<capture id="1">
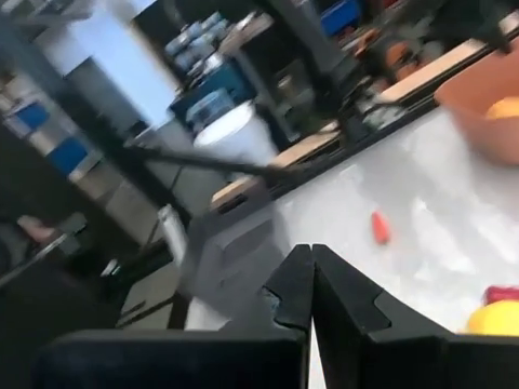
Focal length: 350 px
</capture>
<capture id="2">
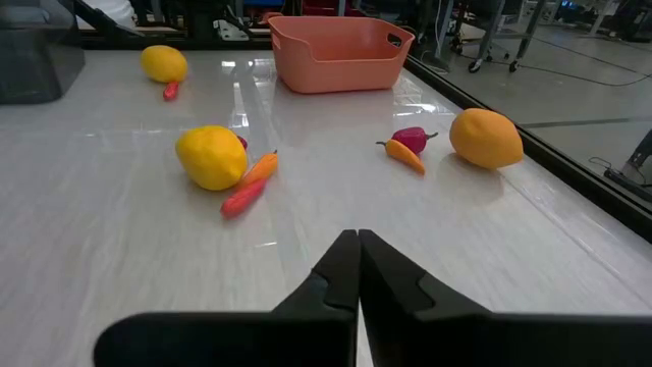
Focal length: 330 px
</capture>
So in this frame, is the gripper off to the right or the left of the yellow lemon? Right
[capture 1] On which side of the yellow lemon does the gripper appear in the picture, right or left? Left
